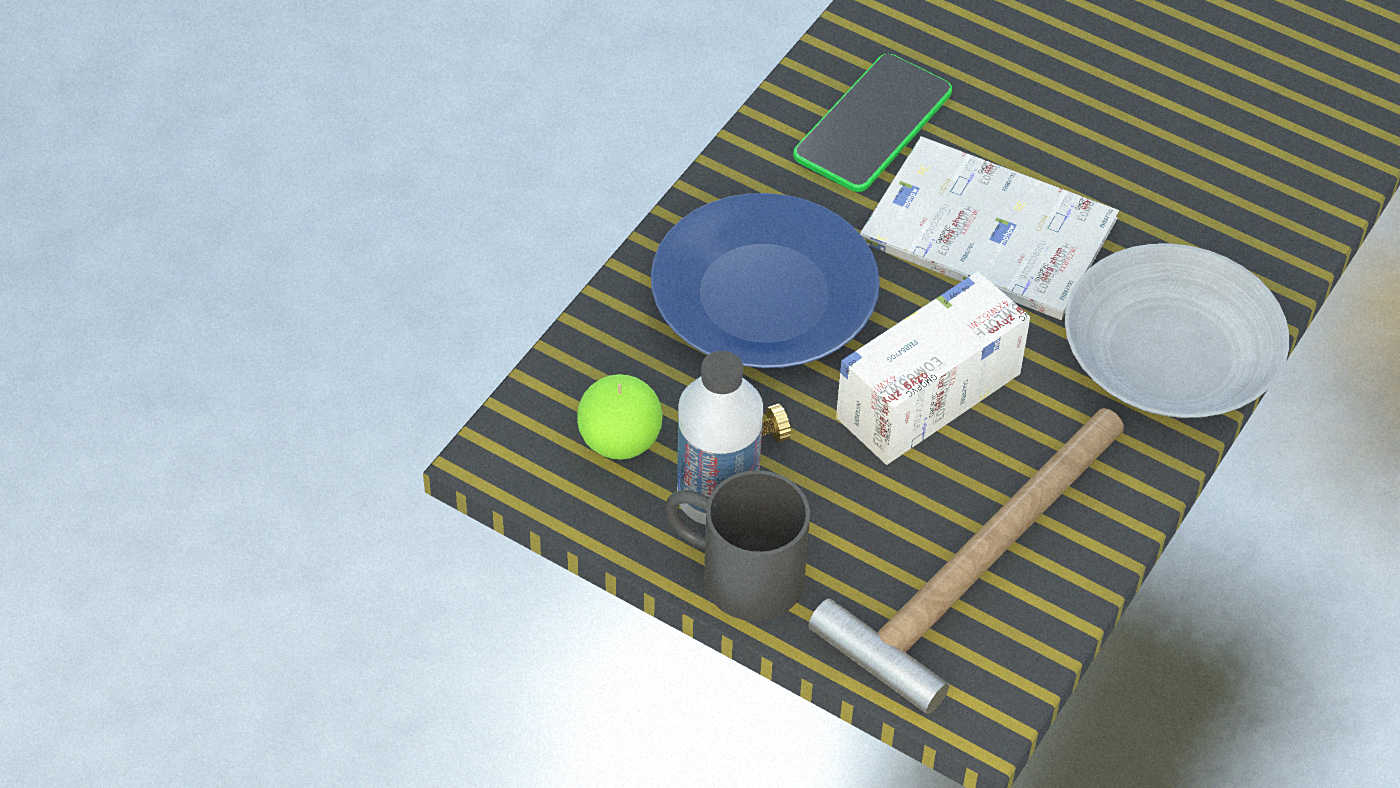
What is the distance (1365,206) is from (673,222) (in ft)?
1.898

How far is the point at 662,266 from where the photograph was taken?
222.8 centimetres

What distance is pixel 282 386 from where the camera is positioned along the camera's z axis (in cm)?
321.0

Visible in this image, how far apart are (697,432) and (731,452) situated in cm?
3.1

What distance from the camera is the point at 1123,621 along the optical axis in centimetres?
303.1

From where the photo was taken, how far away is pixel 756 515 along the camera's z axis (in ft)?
6.764

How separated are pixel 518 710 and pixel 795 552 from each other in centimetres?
101.5

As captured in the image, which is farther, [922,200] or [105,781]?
[105,781]

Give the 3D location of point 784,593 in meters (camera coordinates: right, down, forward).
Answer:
(0.062, 0.146, 2.026)

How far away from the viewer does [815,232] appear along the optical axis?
2.262 metres

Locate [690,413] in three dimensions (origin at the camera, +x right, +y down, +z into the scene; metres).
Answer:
(-0.007, 0.014, 2.014)

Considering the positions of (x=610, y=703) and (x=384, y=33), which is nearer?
(x=610, y=703)

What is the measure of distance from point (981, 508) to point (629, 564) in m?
0.274

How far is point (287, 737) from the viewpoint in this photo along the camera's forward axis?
2923mm

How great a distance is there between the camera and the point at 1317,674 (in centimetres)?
299.4

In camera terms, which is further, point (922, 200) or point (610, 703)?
point (610, 703)

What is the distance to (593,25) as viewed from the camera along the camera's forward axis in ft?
11.753
